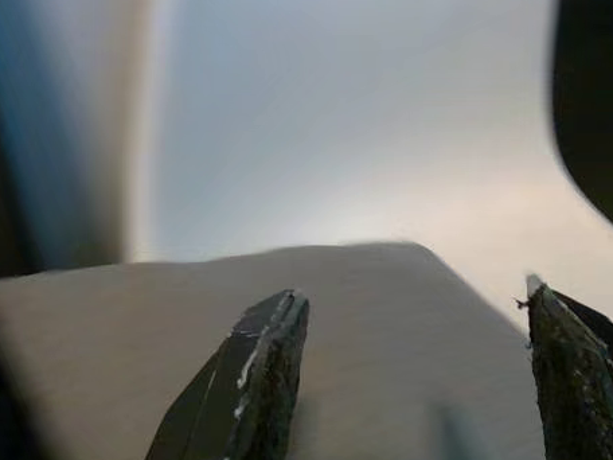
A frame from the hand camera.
What's the distance to point column 276, row 429 from the camera position?
[A] 9 cm [B] 6 cm
[A] 9 cm
Depth of point column 145, row 116 from the viewer?
[A] 34 cm [B] 21 cm
[A] 34 cm
Distance from camera to point column 120, row 310: does it exceed 60 cm?
[A] No [B] Yes
[A] No
From this vantage point, how far off is point column 92, row 389?
[A] 25 cm [B] 50 cm
[A] 25 cm
What is the depth value of point column 108, row 343?
[A] 15 cm [B] 8 cm [C] 26 cm
[C] 26 cm
what depth is point column 273, row 315 at
[A] 10 cm [B] 17 cm
[A] 10 cm
